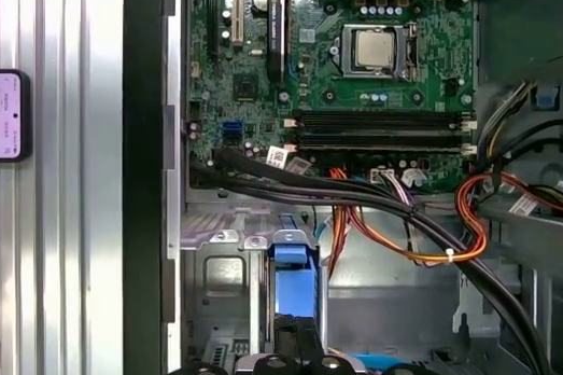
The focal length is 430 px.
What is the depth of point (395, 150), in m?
0.350
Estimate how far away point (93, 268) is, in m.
0.377
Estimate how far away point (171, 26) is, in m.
0.210
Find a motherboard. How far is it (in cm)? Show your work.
Location: (331, 18)
Endpoints: (187, 45), (474, 47)
Span in pixels = √((474 − 187)² + (47 − 45)²) = 287 px
Actual span ≈ 24.6 cm
Distance from the camera = focal length × actual span ÷ span in pixels = 430 × 24.6 ÷ 287 = 36.9 cm
